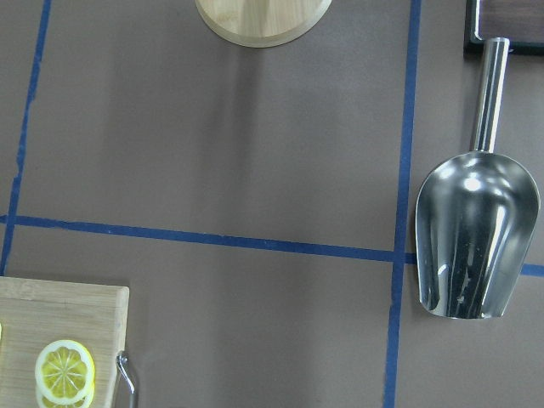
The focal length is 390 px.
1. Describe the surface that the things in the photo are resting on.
They are on a flat grey-brown surface marked with crossing blue lines.
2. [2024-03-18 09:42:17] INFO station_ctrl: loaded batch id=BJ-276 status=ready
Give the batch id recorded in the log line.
BJ-276
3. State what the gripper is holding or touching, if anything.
No gripper is clearly visible, and nothing is seen being held.
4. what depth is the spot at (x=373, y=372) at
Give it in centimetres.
Roughly 36.1 cm.
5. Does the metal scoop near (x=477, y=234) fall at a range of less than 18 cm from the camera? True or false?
false
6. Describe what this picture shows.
A shiny metal scoop lies on a grey-brown surface with blue lines, with a lemon slice on a wooden board or tray at the lower left, a round pale wooden object at the top, and part of a dark object at the upper right.
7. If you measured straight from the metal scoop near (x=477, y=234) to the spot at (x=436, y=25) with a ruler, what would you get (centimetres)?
Best guess: 21.0 cm.
